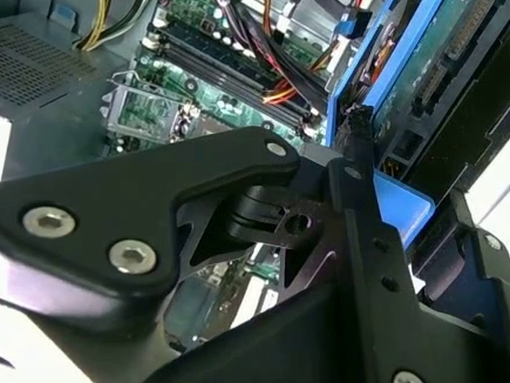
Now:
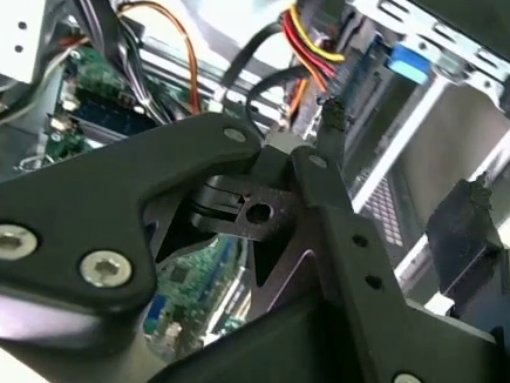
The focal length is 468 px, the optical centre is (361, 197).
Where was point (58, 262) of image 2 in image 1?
on the gripper
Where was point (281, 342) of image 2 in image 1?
on the gripper
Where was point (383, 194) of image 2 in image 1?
hidden
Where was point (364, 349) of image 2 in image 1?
on the gripper
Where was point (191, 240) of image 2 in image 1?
on the gripper
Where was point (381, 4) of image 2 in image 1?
out of view
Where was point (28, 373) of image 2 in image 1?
on the gripper
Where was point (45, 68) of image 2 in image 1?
out of view
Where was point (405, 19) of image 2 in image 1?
out of view
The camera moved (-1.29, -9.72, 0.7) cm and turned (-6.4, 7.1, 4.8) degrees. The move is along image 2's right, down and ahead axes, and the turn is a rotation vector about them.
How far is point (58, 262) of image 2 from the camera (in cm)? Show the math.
Match in image 1: it moves with the camera, so can't triangulate
Estimated depth ~ 6.0 cm
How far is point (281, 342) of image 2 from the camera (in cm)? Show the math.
Match in image 1: it moves with the camera, so can't triangulate
Estimated depth ~ 6.9 cm
